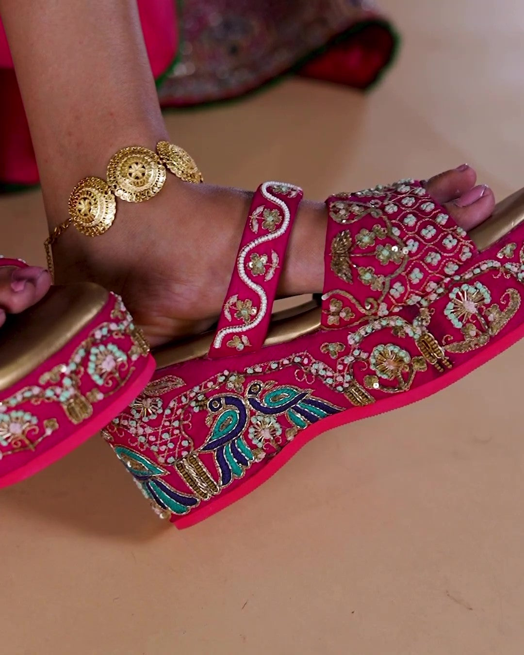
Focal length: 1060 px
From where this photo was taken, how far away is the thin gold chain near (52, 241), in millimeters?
Somewhere near 543 millimeters.
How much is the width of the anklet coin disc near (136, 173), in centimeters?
That'd be about 2.8 centimeters.
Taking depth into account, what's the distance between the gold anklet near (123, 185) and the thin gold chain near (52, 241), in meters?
That's roughly 0.055 meters.
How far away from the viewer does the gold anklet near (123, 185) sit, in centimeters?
About 51.5 centimeters.
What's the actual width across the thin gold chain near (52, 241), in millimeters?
4 millimeters or so.
